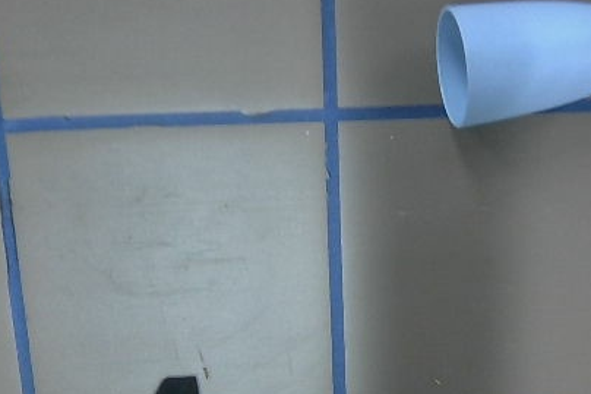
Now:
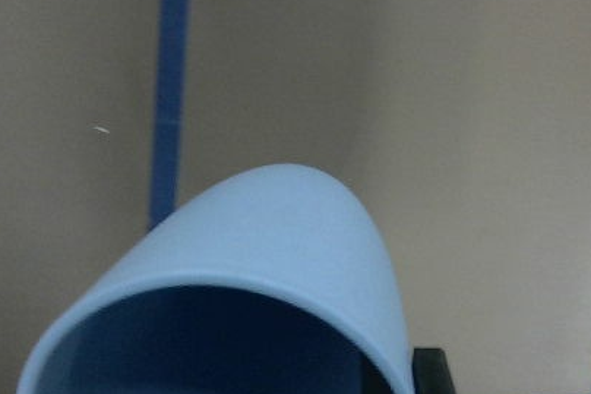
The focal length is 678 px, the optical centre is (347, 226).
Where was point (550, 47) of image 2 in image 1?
out of view
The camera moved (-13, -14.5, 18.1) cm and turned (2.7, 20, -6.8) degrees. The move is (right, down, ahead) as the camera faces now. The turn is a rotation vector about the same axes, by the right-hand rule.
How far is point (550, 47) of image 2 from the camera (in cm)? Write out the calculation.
Same point in image 1: out of view, so can't triangulate
Depth ~ 30.3 cm
